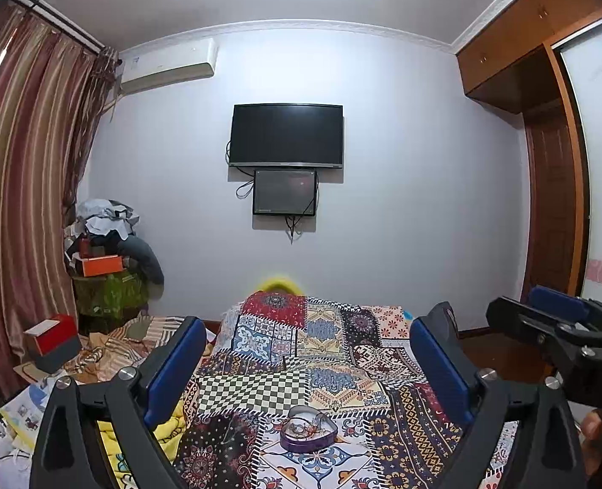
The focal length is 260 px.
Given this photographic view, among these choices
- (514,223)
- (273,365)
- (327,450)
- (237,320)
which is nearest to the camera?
(327,450)

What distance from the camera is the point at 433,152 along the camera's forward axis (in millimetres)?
1629

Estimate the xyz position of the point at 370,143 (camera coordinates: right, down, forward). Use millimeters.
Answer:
(468, -689, 1631)

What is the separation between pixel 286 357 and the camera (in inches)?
29.47

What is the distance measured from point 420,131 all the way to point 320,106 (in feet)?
2.448

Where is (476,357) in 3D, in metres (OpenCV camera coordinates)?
(1.316, 0.855, 1.495)

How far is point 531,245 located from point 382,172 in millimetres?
1500

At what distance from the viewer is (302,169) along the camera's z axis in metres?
1.601

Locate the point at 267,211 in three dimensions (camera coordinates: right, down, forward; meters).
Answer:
(-0.207, -0.207, 1.613)

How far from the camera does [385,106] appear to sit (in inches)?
62.98

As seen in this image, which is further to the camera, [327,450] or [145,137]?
[145,137]

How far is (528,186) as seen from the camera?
5.373 feet

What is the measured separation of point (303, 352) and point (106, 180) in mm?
2011

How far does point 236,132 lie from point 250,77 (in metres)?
0.478

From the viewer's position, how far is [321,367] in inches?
24.46

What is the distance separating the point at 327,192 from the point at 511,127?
187.6 centimetres

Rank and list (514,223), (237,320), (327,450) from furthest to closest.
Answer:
(514,223)
(237,320)
(327,450)

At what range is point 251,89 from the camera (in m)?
1.592

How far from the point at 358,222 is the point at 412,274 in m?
0.548

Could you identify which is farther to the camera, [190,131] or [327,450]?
[190,131]

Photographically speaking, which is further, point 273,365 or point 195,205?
point 195,205

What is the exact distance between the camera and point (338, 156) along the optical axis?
1581 mm

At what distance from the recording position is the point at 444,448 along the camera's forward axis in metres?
0.289
